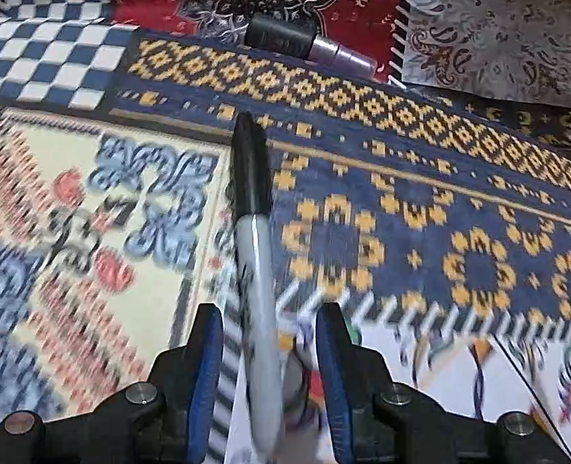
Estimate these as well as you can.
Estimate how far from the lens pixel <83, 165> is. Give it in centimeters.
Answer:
Roughly 15.2 cm.
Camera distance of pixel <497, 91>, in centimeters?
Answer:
Somewhere near 25.3 cm.
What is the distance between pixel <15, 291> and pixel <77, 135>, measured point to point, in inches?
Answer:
Estimated: 2.8 in.
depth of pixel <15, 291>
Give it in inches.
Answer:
5.0 in or so.
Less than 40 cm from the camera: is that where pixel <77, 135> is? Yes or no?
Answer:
yes
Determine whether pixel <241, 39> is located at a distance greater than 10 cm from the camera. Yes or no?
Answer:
yes
